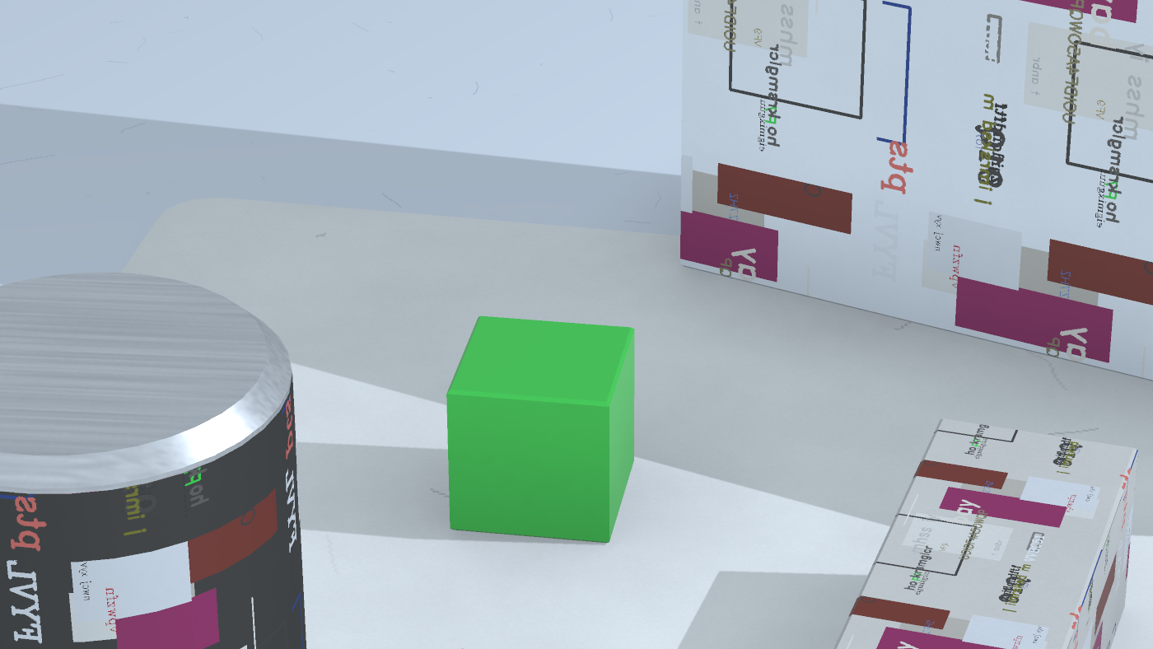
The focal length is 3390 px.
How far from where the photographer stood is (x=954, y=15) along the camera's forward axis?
0.790 metres

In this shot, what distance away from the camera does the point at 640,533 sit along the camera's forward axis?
748mm

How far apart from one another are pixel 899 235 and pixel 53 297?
0.274 metres

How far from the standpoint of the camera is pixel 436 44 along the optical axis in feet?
3.231

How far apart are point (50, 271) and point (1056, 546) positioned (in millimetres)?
304

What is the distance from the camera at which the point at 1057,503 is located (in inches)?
26.82

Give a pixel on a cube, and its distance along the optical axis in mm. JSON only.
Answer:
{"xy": [541, 429], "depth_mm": 732}

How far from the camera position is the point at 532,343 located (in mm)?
750

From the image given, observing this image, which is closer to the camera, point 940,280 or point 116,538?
point 116,538

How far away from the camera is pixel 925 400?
79.9cm

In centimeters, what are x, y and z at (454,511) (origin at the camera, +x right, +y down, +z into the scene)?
(-2.7, 4.1, 74.6)

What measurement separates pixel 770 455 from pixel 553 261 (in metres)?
0.110

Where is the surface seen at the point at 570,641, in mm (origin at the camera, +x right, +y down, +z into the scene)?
(-1, 66, 710)

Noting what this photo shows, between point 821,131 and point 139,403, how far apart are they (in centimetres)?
28.5

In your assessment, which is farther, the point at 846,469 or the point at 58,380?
the point at 846,469

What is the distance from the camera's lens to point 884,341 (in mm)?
825

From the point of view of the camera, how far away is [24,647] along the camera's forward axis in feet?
1.888

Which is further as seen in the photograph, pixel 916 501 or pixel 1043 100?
pixel 1043 100
